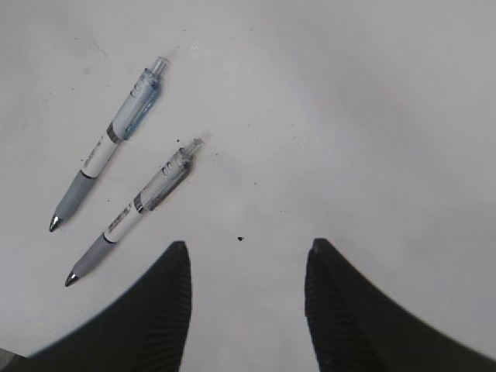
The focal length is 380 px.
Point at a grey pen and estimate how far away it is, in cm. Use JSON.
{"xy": [145, 92], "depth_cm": 25.0}
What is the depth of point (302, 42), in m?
0.226
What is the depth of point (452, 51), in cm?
20.9
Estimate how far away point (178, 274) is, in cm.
9.9
